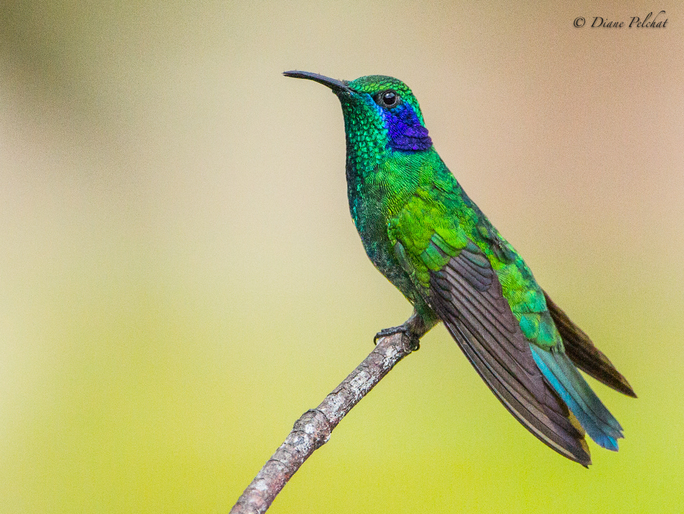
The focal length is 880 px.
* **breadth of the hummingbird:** 34 millimeters
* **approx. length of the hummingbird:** 100 millimeters
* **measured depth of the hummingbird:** 182 millimeters
